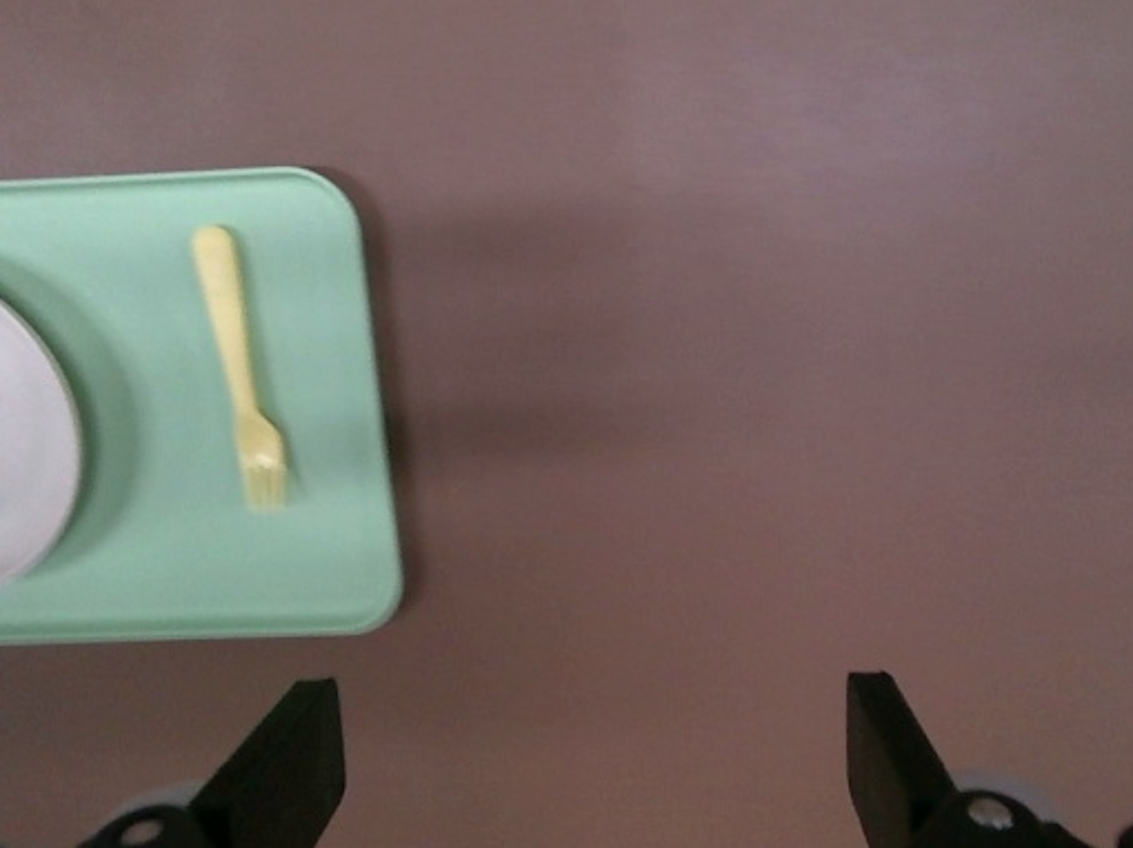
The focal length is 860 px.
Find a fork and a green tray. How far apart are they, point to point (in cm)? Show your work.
Fork: pixel (214, 249), depth ~ 45.6 cm
Green tray: pixel (161, 558), depth ~ 50.0 cm
Difference in the image plane ~ 18.3 cm
Depth difference = 50.0 - 45.6 = 4.4 cm
Distance = sqrt(difference in the image plane**2 + depth difference**2) = sqrt(18.3**2 + 4.4**2) = 18.8 cm
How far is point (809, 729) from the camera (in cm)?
51.9
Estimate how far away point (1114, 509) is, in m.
0.48
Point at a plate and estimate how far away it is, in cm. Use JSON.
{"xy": [7, 416], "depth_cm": 48.0}
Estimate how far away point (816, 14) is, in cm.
42.7
